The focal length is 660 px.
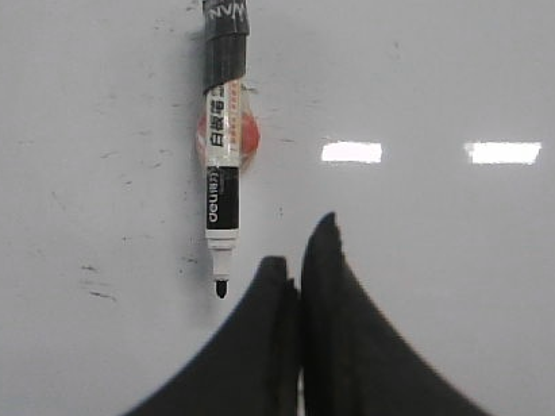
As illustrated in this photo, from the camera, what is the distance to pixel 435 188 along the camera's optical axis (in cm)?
32.5

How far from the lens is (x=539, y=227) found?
0.325m

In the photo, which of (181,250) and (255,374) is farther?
(181,250)

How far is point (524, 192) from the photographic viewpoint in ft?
1.064

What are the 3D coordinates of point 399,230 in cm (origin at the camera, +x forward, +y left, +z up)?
(32.7, -6.0, -1.1)

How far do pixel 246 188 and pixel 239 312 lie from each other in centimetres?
22.3

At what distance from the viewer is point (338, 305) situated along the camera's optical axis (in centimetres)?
9.9

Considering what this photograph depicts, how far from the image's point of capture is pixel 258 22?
32.1 centimetres

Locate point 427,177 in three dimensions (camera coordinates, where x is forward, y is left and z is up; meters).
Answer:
(0.325, -0.074, 0.015)

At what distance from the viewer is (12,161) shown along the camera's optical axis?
325mm

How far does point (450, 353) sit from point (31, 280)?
0.205 m

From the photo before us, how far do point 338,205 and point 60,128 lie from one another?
14.0 centimetres

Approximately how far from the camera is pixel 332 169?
32.5cm

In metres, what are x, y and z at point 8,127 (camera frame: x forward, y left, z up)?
(0.325, 0.129, 0.039)

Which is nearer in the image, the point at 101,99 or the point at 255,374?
the point at 255,374

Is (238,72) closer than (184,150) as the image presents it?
Yes

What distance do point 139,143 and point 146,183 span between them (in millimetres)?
19

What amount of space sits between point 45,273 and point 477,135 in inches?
8.69

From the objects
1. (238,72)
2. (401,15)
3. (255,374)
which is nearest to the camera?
(255,374)

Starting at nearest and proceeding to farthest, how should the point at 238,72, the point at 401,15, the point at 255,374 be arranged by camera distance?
the point at 255,374 < the point at 238,72 < the point at 401,15

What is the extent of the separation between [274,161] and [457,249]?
0.100 metres

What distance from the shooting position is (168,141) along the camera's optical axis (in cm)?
32.4

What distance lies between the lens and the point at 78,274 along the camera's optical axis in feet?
1.078
